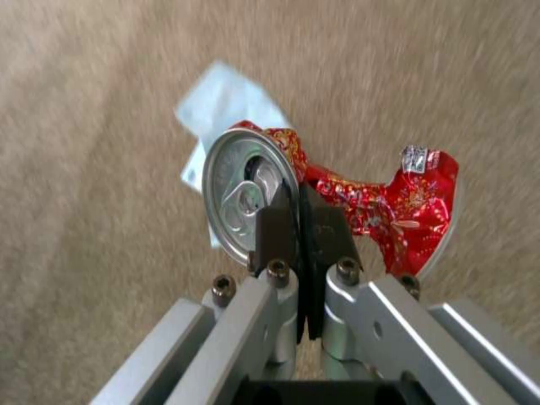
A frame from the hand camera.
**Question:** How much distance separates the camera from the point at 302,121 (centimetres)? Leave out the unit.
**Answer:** 22.0

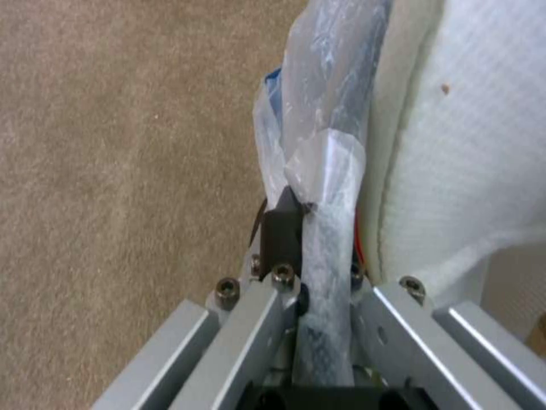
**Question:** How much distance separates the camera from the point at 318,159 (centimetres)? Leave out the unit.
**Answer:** 11.4

